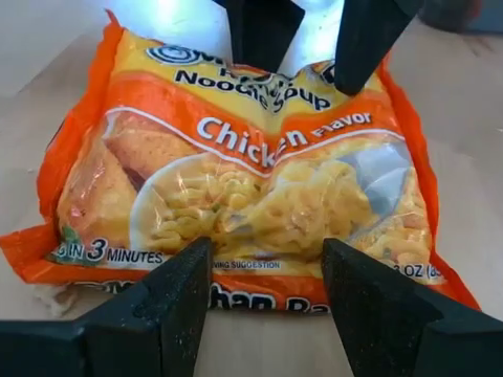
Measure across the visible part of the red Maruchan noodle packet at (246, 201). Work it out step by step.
True span ≈ 9.0 cm
Opposite edges: (232, 307), (264, 72)
Apparent span = √((264 - 232)² + (307 - 72)²) = 237 px
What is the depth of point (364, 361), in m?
0.079
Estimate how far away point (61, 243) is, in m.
0.109
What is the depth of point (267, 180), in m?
0.114
